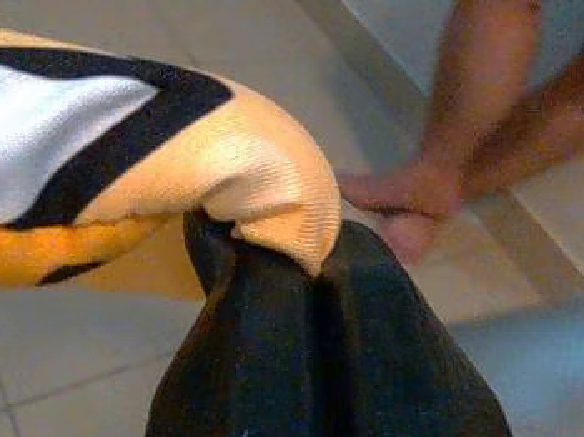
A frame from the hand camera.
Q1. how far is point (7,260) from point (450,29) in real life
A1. 0.865 m

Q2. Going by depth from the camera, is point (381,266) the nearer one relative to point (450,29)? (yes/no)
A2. Yes

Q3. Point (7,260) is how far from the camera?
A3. 0.096 m

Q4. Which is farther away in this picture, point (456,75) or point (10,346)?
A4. Point (456,75)

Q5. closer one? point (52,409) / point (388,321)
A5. Point (388,321)

